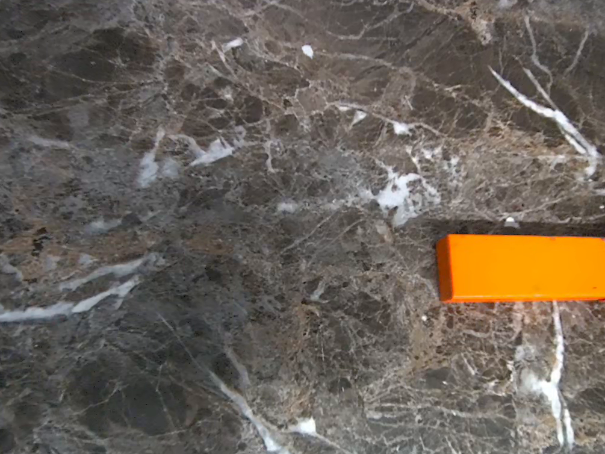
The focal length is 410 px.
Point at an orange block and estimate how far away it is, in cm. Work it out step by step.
Location: (492, 268)
Endpoints: (525, 235), (526, 300)
Size in pixels = sqrt((526 - 525)^2 + (300 - 235)^2) = 65 px
Real size: about 3.0 cm
Depth = focal length * real size / size in pixels = 410 * 3.0 / 65 = 18.9 cm
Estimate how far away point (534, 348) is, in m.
0.20
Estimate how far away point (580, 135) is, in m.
0.24
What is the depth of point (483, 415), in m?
0.19
